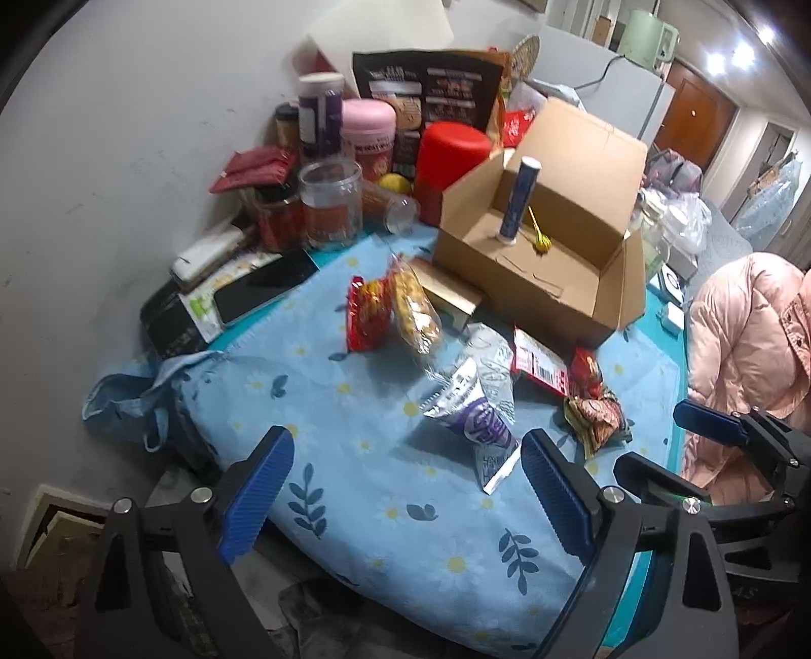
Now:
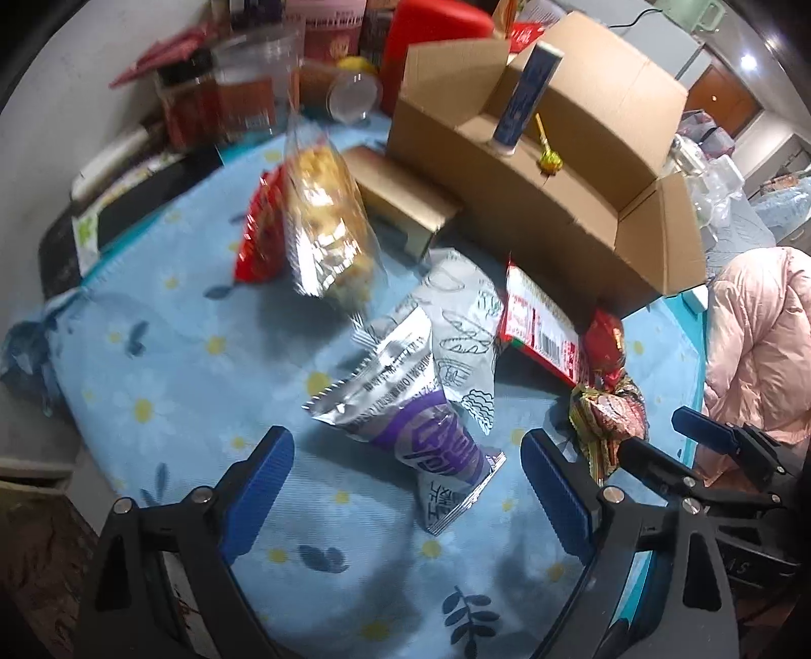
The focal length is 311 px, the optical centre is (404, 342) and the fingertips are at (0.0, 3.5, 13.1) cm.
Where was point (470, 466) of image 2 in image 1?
[504, 437]
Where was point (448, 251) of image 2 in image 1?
[479, 325]
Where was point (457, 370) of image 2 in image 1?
[492, 390]
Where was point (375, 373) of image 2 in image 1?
[451, 391]
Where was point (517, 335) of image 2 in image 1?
[523, 369]
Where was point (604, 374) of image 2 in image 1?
[589, 389]
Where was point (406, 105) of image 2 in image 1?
[444, 232]
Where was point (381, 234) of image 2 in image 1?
[436, 316]
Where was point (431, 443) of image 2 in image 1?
[482, 423]
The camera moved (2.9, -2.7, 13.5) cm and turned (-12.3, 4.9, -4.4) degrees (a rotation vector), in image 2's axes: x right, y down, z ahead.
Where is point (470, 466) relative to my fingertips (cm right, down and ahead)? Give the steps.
Match in image 1: (504, 437)
Lens distortion: small
Without the rotation = (504, 437) rotated by (12.3, -4.9, 4.4) degrees = (467, 372)
Parallax in y = 372 - 466 = -94 px
Pixels from centre = 372 - 342 = 30 px
Depth = (focal length × move down - pixels from centre × move ahead) / parallax = (311 × (-2.7) - 30 × 13.5) / (-94) = (-839.7 - 405) / (-94) = -1244.7 / (-94) = 13.2 cm
Right of the camera ≈ 3.1 cm
Down from the camera ≈ 5.7 cm
From the fingertips = (right, down, depth) - fingertips = (3.1, 5.7, 13.2) - (0.0, 3.5, 13.1) = (3.1, 2.2, 0.1) cm
Between the fingers? no
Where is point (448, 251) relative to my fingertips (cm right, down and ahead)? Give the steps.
Match in image 1: (479, 325)
Lens distortion: too large to triangulate
Estimated depth ≈ 19.5 cm
Right of the camera ≈ 2.9 cm
Down from the camera ≈ -5.9 cm
From the fingertips = (right, down, depth) - fingertips = (2.9, -5.9, 19.5) - (0.0, 3.5, 13.1) = (2.9, -9.4, 6.4) cm
Between the fingers? no
